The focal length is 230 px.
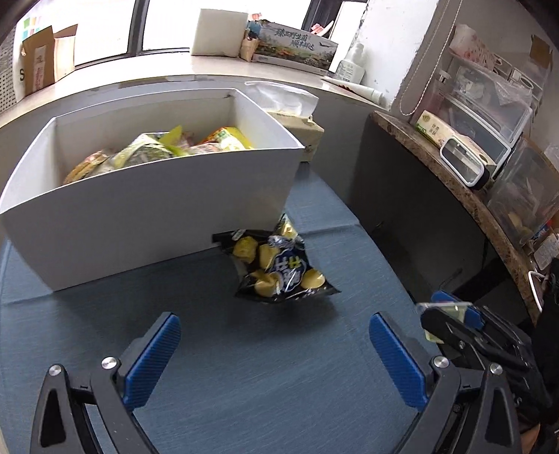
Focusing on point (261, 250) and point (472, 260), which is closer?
point (261, 250)

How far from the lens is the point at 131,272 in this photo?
0.650ft

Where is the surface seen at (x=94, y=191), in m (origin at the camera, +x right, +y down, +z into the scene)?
(-0.130, -0.029, 0.122)

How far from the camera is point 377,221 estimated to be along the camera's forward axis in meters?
1.148

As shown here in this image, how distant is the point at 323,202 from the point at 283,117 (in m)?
0.164

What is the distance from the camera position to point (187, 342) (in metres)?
0.171

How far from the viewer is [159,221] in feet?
0.585

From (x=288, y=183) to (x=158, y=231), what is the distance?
13.4cm

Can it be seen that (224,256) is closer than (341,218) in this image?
Yes

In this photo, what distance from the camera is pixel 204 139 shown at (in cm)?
34.2

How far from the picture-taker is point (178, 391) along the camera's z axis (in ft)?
0.454

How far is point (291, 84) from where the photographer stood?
42.2 cm

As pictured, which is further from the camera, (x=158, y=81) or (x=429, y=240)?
(x=429, y=240)

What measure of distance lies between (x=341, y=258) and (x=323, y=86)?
1.491 feet

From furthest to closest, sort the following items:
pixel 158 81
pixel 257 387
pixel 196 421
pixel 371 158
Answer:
pixel 371 158 > pixel 158 81 > pixel 257 387 > pixel 196 421

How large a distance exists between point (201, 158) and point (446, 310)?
0.218m

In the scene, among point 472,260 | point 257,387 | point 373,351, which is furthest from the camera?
point 472,260

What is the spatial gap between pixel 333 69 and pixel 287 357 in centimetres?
99.2

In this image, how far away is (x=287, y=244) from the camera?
0.218 meters

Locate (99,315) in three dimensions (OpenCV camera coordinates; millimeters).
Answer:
(-173, 80, 156)

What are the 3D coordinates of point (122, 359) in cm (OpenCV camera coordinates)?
(-6.0, 4.9, 6.1)

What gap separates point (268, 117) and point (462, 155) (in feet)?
1.548

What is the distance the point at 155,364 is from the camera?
72 millimetres
